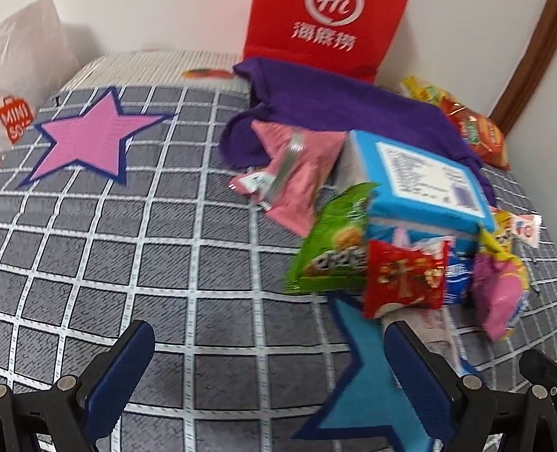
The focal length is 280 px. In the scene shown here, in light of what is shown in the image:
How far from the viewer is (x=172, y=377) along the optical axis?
0.438 feet

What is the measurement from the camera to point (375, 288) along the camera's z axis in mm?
186

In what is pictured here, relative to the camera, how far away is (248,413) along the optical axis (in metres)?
0.130

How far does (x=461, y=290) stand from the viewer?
8.06 inches

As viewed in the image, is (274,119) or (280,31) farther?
(280,31)

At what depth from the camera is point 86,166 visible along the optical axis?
217 mm

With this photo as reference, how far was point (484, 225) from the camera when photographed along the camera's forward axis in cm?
21.2

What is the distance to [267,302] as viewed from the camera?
0.179 metres

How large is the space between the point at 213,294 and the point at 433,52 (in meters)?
0.653

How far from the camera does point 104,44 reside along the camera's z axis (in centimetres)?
38.5

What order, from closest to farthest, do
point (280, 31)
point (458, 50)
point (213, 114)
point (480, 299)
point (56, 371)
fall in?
point (56, 371), point (480, 299), point (213, 114), point (280, 31), point (458, 50)

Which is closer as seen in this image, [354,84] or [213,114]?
[213,114]

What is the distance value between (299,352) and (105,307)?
0.419 ft

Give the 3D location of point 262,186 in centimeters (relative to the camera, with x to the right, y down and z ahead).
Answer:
(-1.2, -3.1, 21.5)

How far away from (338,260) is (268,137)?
4.40 inches

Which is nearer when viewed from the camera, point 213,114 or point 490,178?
point 213,114

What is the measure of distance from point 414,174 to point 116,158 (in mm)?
272

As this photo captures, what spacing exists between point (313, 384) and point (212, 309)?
78mm

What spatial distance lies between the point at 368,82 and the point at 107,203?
0.437 meters

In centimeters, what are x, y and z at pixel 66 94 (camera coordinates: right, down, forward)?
(-29.2, -19.1, 27.6)

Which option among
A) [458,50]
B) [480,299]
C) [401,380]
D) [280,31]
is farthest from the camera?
[458,50]

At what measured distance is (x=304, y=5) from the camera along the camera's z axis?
0.312 metres

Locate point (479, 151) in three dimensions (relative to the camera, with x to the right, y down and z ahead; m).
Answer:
(0.375, -0.145, 0.413)
